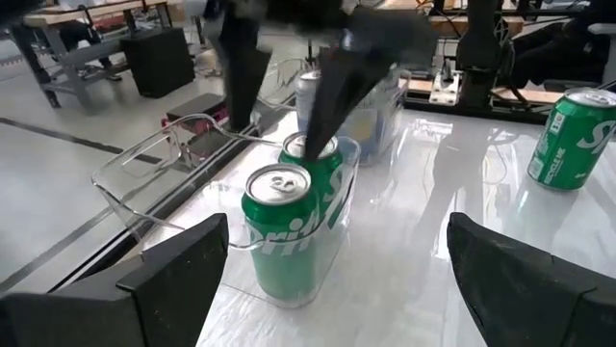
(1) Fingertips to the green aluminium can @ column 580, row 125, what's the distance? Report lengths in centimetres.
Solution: 40.6 cm
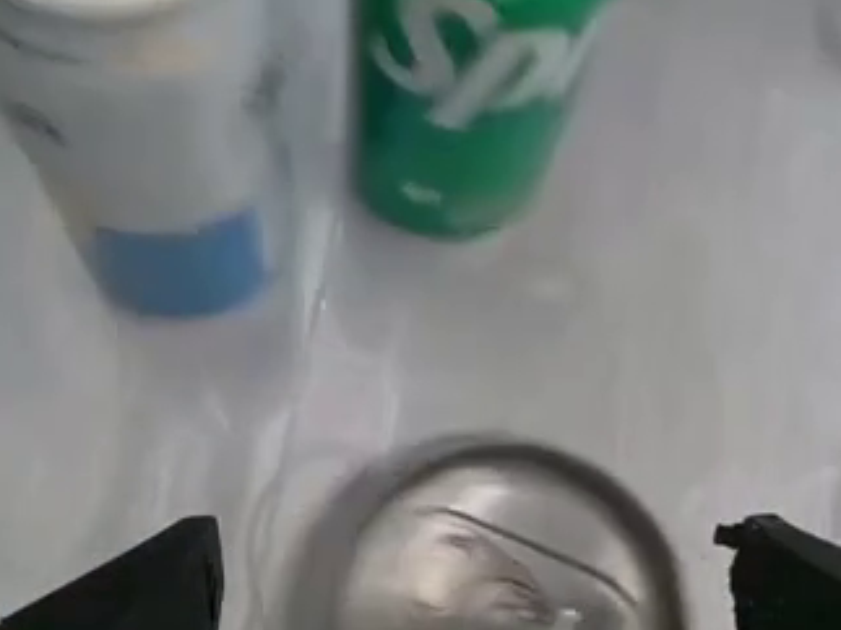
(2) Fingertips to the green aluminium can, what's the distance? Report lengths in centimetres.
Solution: 12.1 cm
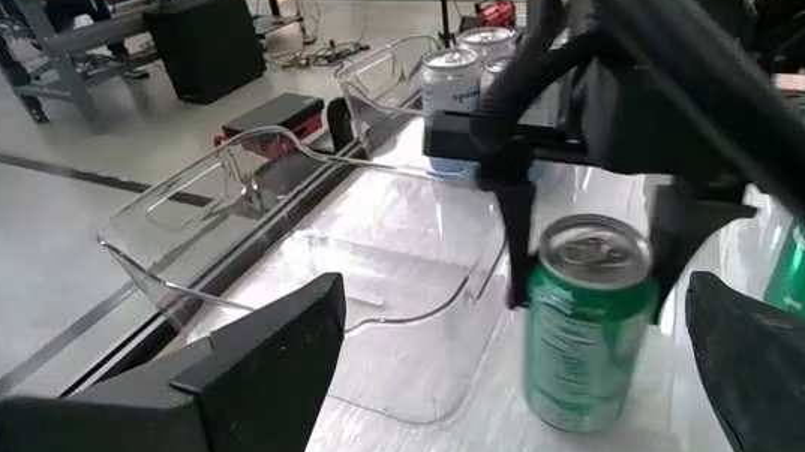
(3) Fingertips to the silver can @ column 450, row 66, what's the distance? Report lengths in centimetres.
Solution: 39.3 cm
